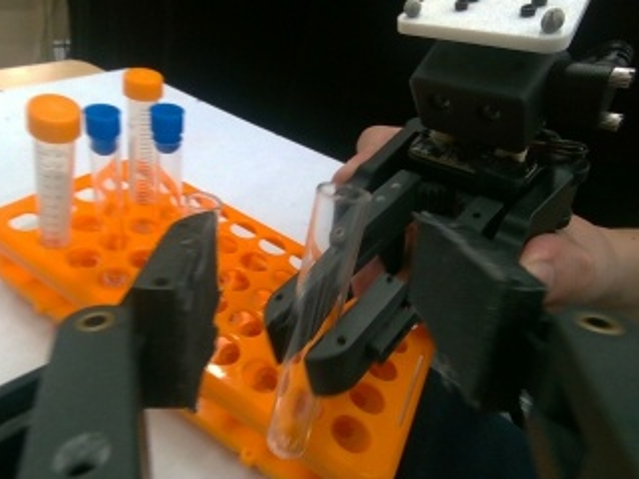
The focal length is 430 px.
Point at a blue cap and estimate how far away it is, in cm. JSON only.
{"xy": [102, 114], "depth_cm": 19.1}
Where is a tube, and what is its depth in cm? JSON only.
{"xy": [340, 204], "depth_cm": 11.5}
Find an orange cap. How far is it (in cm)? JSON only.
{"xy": [52, 110], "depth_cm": 17.5}
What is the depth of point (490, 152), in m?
0.163
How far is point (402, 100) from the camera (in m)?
1.030
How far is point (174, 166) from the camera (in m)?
0.218
